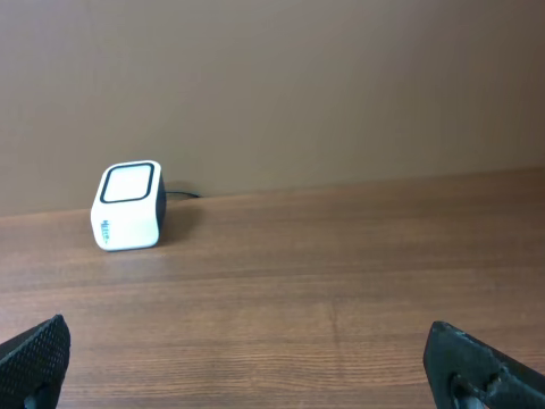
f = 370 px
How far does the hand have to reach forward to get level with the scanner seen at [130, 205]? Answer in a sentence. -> The approach depth from the fingertips to the scanner seen at [130, 205] is about 37.5 cm.
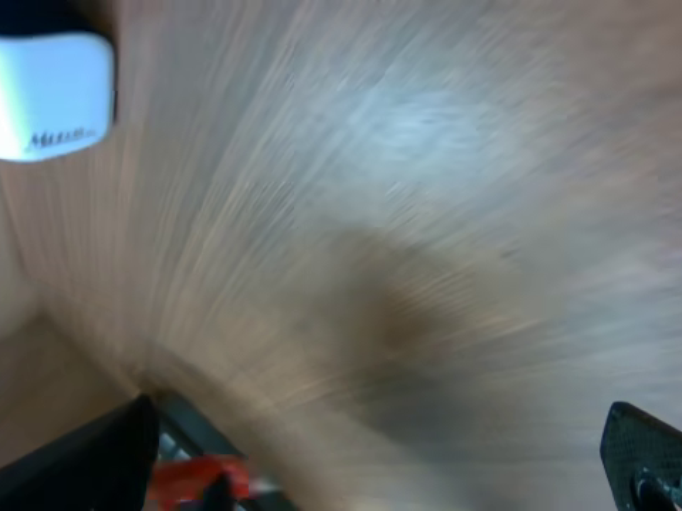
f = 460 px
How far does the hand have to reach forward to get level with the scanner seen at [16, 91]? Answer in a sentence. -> The approach depth from the fingertips to the scanner seen at [16, 91] is about 15.4 cm.
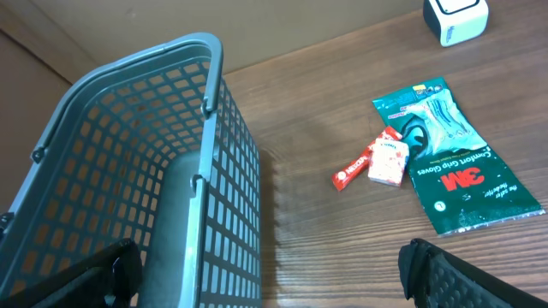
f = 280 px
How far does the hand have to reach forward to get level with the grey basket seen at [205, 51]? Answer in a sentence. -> The approach depth from the fingertips to the grey basket seen at [205, 51] is about 37.2 cm.
